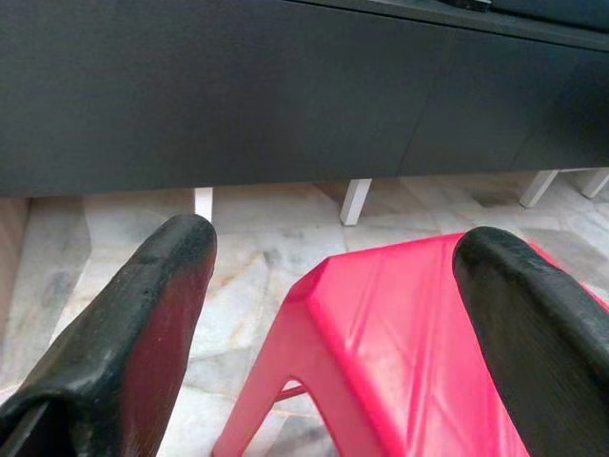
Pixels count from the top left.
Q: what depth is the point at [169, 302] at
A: Approx. 7.2 centimeters
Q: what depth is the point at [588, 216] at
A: Approx. 142.9 centimeters
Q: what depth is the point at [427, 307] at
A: Approx. 29.0 centimeters
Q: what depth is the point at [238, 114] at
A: Approx. 66.0 centimeters
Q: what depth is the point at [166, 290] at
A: Approx. 7.0 centimeters
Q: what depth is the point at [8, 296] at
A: Approx. 71.3 centimeters
